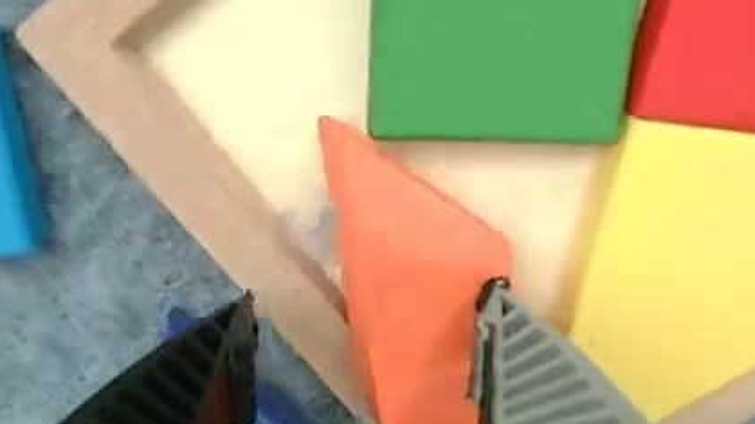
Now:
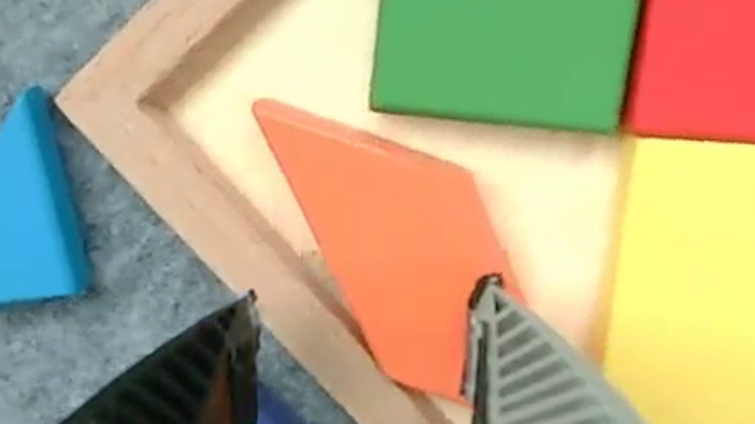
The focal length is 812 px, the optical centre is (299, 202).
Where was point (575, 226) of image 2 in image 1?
[561, 198]
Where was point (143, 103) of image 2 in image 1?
[117, 45]
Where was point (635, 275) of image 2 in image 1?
[619, 252]
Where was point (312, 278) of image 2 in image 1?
[290, 241]
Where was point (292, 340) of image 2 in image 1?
[267, 305]
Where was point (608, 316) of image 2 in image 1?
[580, 284]
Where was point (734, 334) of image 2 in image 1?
[705, 311]
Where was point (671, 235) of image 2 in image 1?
[659, 215]
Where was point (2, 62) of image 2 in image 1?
out of view
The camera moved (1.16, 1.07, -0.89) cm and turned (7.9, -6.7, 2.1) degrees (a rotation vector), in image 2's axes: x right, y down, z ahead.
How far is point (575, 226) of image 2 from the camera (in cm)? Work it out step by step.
In image 1: (561, 198)
Lens distortion: small
Without the rotation = (561, 198) rotated by (-7.9, 6.7, -2.1) degrees = (675, 301)
Shift in x = 675 - 575 = 100 px
Pixels from centre = 675 - 299 = 376 px
Depth = (focal length * move right - pixels from centre * move ahead) / shift = (812 * 1.16 - 376 * (-0.89)) / 100 = (941.92 - (-334.64)) / 100 = 1276.56 / 100 = 12.8 cm
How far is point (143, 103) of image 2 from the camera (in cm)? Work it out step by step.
In image 1: (117, 45)
Lens distortion: small
Without the rotation = (117, 45) rotated by (-7.9, 6.7, -2.1) degrees = (213, 166)
Shift in x = 213 - 143 = 70 px
Pixels from centre = 213 - 299 = -86 px
Depth = (focal length * move right - pixels from centre * move ahead) / shift = (812 * 1.16 - (-86) * (-0.89)) / 70 = (941.92 - 76.54) / 70 = 865.38 / 70 = 12.4 cm
